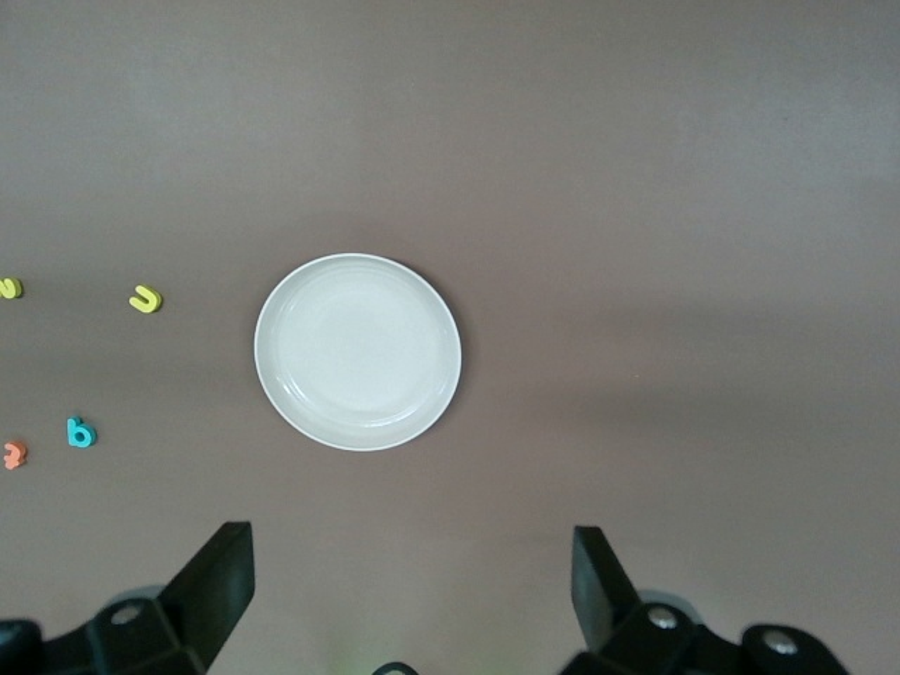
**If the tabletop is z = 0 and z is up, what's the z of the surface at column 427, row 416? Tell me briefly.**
The surface at column 427, row 416 is 1.5cm above the tabletop.

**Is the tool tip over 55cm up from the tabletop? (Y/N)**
N.

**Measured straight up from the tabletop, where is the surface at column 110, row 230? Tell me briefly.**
Relative to the tabletop, the height of the surface at column 110, row 230 is 0.0cm.

